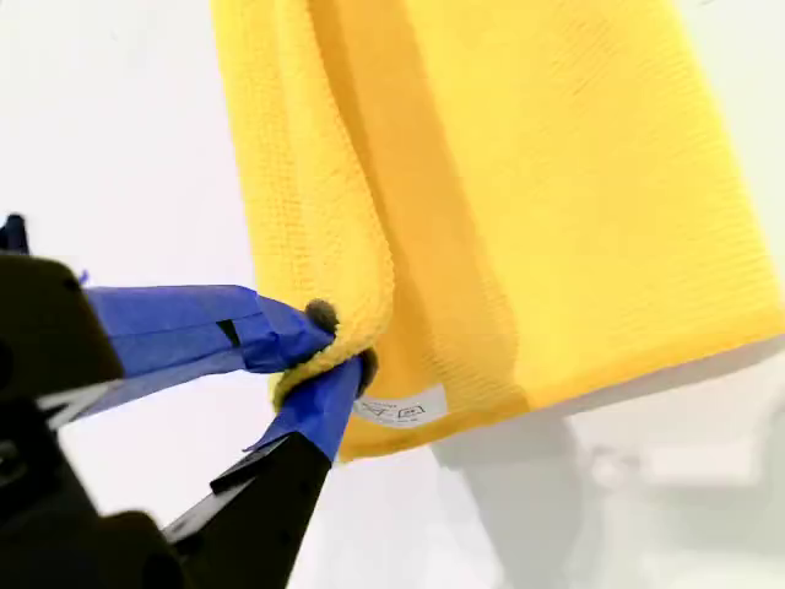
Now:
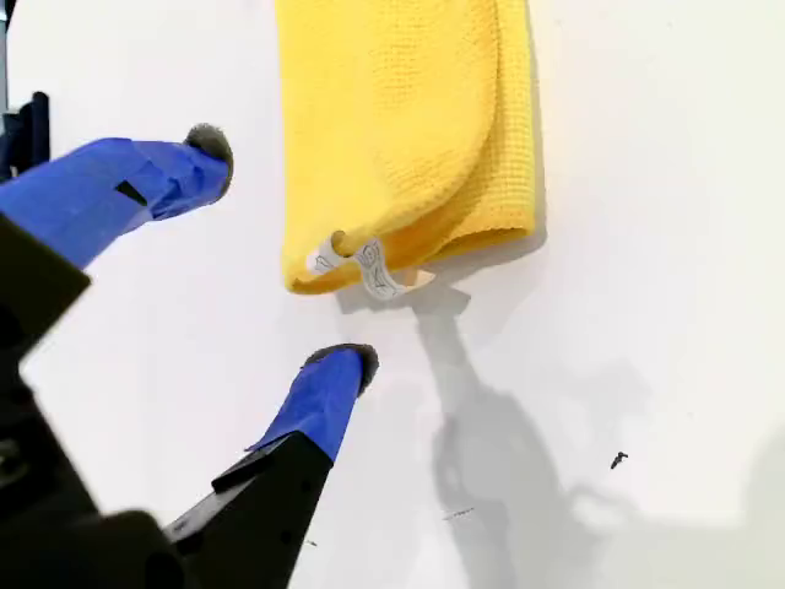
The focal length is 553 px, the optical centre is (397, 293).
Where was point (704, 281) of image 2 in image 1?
out of view
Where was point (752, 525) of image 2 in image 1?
out of view
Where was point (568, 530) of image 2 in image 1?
out of view
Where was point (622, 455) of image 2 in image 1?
out of view
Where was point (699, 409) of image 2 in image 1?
out of view
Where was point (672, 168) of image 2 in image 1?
out of view
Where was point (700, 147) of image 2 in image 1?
out of view
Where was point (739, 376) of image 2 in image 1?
out of view
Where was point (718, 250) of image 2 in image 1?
out of view
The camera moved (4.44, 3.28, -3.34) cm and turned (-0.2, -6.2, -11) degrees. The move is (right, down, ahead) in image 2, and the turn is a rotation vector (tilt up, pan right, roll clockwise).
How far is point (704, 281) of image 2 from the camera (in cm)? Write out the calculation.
Same point in image 1: out of view, so can't triangulate
Depth ≈ 13.7 cm
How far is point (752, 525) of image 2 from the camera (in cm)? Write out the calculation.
Same point in image 1: out of view, so can't triangulate
Depth ≈ 13.0 cm
